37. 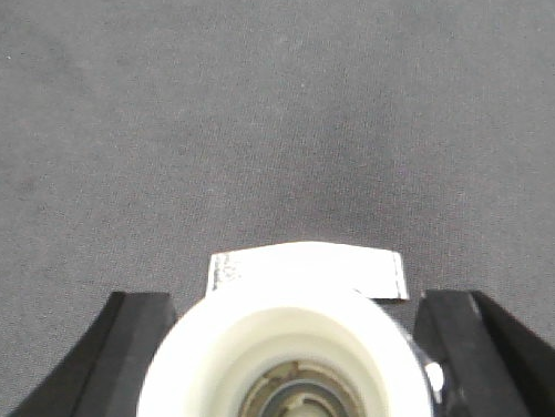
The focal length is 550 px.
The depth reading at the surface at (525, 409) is 8.3 cm.
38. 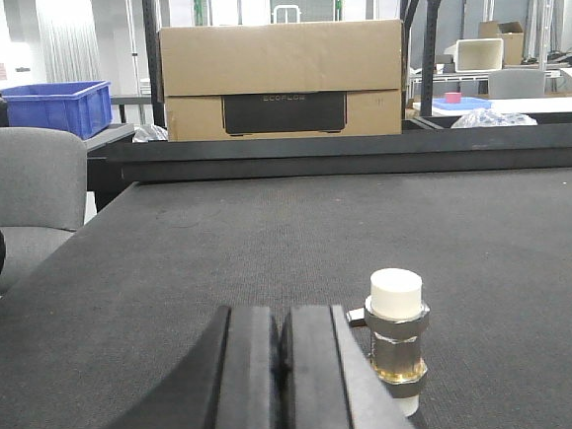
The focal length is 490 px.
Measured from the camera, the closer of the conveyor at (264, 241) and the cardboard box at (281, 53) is the conveyor.
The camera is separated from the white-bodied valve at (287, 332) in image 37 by 10.8 cm.
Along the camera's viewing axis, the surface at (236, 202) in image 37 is 43.8 cm out.
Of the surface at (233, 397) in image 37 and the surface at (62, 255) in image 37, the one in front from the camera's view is the surface at (233, 397) in image 37.
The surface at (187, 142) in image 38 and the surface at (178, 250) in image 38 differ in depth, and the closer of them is the surface at (178, 250) in image 38.
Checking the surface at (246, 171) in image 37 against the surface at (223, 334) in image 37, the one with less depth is the surface at (223, 334) in image 37.
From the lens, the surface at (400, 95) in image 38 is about 99.4 cm away.
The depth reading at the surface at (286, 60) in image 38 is 90.4 cm.
